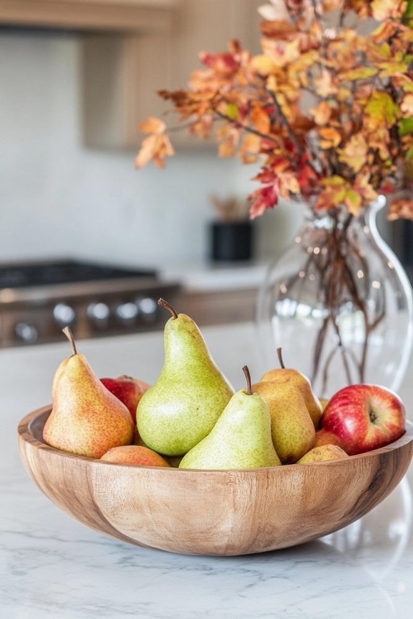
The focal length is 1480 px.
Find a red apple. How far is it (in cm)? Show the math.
Pixel: (362, 419)
Edge pixels: (317, 432), (404, 408)
Apparent size = √((404 − 317)² + (432 − 408)²) = 90 px
Physical size ≈ 7.5 cm
Distance = focal length × physical size / apparent size = 1480 × 7.5 / 90 = 123.3 cm
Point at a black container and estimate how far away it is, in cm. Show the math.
Pixel: (231, 241)
Edge pixels: (210, 246), (252, 236)
Apparent size = √((252 − 210)² + (246 − 236)²) = 43 px
Physical size ≈ 11.0 cm
Distance = focal length × physical size / apparent size = 1480 × 11.0 / 43 = 378.6 cm
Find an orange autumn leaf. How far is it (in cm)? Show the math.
Pixel: (354, 152)
Edge pixels: (350, 167), (360, 133)
Apparent size = √((360 − 350)² + (167 − 133)²) = 35 px
Physical size ≈ 3.5 cm
Distance = focal length × physical size / apparent size = 1480 × 3.5 / 35 = 148.0 cm
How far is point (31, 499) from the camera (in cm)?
136.2
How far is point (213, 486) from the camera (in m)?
1.121
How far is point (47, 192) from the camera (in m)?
3.687
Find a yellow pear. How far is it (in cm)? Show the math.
Pixel: (85, 411)
Edge pixels: (63, 329), (101, 455)
Apparent size = √((101 − 63)² + (455 − 329)²) = 132 px
Physical size ≈ 10.9 cm
Distance = focal length × physical size / apparent size = 1480 × 10.9 / 132 = 122.2 cm
